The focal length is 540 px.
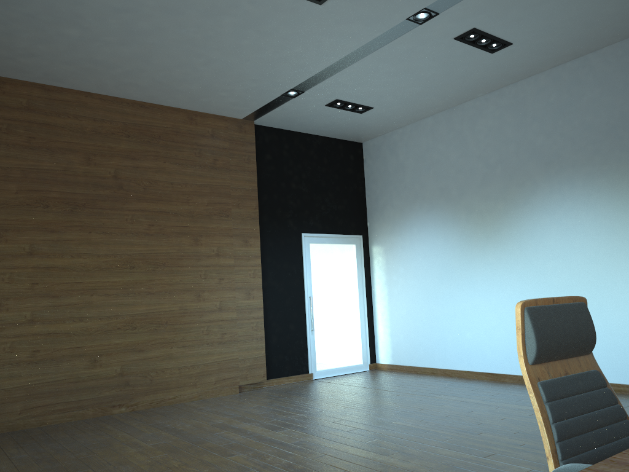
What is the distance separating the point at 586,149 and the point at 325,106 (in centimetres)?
320

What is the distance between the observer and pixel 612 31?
5538mm

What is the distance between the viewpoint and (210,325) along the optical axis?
6.98 metres

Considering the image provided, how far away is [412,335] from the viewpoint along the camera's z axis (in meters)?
8.14

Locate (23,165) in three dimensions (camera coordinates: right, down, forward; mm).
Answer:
(-3124, -1032, 5845)

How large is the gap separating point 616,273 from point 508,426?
92.3 inches

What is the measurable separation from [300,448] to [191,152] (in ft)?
14.0

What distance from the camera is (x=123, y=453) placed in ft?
14.5

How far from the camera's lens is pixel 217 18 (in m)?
4.86

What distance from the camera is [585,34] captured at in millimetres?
5574

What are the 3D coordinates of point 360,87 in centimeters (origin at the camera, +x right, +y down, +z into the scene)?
(57, -212, 664)

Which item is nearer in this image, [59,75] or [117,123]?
[59,75]

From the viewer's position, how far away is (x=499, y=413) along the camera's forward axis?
5.14 m

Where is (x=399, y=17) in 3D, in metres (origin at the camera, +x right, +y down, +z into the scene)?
(0.79, -2.25, 5.02)

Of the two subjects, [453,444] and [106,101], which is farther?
[106,101]

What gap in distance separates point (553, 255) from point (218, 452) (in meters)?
4.40

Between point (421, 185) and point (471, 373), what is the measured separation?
2772 mm

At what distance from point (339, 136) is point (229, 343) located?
370 centimetres

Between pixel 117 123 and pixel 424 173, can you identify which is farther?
pixel 424 173

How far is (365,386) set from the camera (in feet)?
23.3

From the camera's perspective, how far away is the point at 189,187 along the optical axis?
698 cm

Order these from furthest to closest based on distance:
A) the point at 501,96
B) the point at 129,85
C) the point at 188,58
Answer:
1. the point at 501,96
2. the point at 129,85
3. the point at 188,58

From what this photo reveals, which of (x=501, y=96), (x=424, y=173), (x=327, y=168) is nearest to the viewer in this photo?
(x=501, y=96)
